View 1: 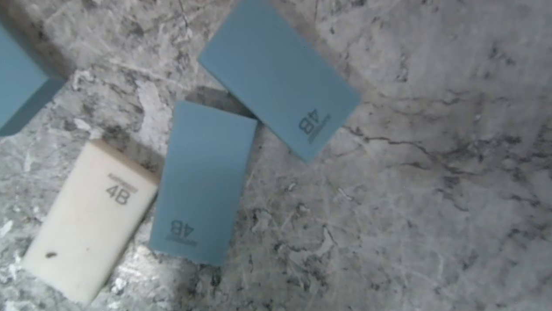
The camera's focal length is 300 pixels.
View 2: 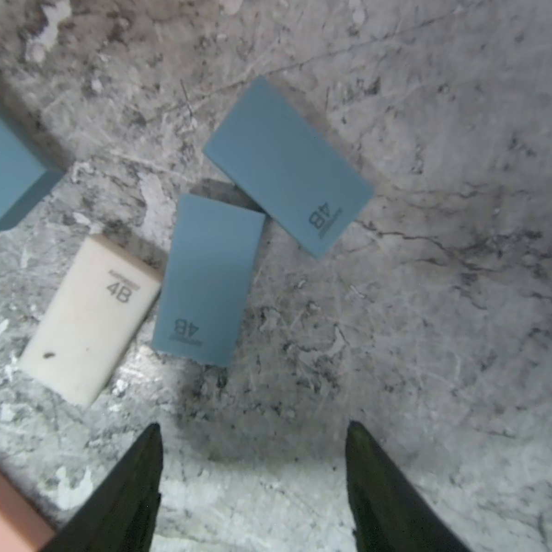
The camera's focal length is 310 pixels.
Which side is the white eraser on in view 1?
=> left
